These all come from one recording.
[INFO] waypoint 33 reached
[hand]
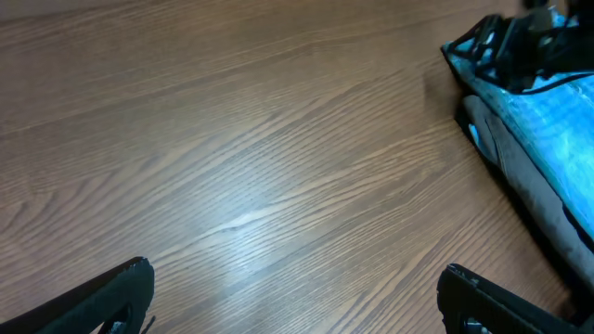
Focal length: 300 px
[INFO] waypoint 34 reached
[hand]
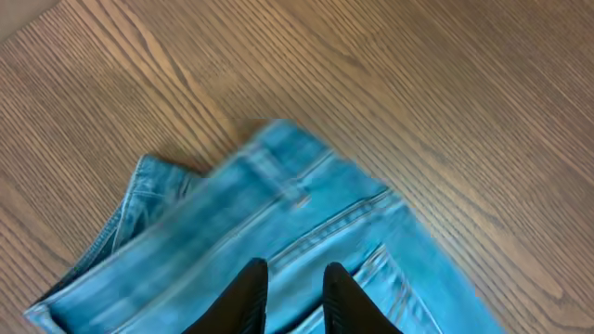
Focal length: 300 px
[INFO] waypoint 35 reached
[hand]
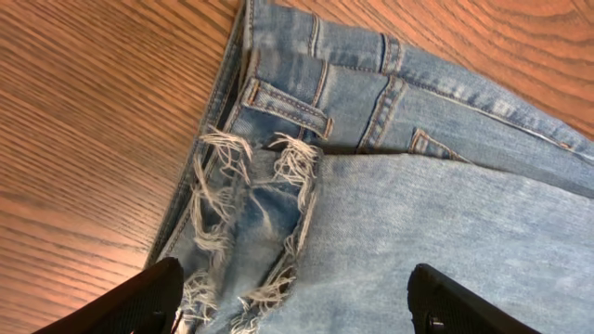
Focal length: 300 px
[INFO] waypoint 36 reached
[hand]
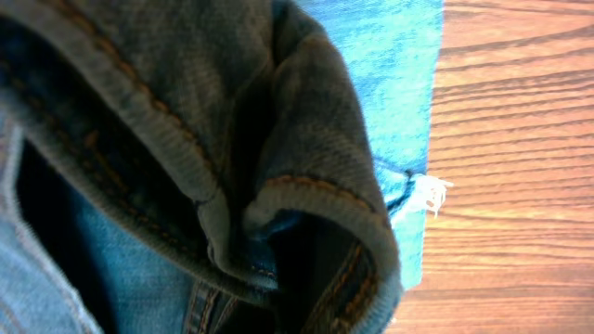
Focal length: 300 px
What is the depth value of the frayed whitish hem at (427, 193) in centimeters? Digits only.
19.1
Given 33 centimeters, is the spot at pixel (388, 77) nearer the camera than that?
Yes
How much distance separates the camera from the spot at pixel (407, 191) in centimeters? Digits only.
18.1
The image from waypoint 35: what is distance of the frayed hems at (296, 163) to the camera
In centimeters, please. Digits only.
19.2
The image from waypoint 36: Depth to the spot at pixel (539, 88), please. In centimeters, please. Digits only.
17.7
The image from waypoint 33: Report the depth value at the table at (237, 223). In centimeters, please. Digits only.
39.0
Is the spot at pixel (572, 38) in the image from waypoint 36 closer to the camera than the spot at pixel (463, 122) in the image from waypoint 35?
Yes
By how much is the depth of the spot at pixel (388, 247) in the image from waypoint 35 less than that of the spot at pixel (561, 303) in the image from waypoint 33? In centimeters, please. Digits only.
25.6
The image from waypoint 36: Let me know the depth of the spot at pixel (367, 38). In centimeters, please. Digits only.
14.6
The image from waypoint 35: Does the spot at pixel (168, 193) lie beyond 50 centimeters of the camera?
No
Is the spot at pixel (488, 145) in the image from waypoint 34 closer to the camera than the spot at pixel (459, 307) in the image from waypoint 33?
No
